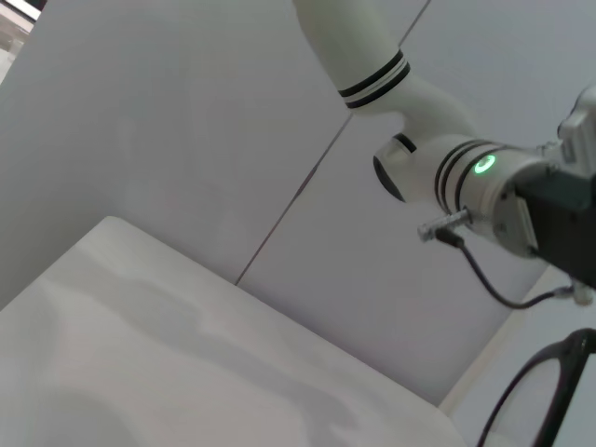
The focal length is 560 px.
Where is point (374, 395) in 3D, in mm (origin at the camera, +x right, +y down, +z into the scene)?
(95, 228, 759)

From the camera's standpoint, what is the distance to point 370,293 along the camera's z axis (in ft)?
2.697

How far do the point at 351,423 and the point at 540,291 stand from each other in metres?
0.369

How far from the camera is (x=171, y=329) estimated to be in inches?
21.66

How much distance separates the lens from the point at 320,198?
2.551ft

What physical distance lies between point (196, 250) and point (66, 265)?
250 millimetres

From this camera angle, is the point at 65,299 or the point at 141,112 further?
the point at 141,112

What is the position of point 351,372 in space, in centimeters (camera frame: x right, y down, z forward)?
(6.5, 20.3, 77.6)

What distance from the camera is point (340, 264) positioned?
0.805 m

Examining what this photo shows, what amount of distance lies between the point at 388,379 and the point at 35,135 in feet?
1.951

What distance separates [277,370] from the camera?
627 mm

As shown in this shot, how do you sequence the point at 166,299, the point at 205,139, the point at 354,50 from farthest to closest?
the point at 205,139, the point at 166,299, the point at 354,50

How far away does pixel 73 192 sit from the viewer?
2.410ft

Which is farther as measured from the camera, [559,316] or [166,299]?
[559,316]

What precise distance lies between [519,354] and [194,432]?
0.539 m

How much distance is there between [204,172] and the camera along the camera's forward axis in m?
0.750

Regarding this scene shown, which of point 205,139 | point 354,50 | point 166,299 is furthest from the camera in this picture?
point 205,139

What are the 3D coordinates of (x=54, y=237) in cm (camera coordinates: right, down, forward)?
(-32.7, 1.6, 74.5)

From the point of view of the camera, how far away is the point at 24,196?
72.8 centimetres

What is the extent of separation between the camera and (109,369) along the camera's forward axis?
42.9cm

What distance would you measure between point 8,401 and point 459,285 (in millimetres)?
638

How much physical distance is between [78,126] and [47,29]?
0.118 m

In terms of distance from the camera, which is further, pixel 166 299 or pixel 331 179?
pixel 331 179
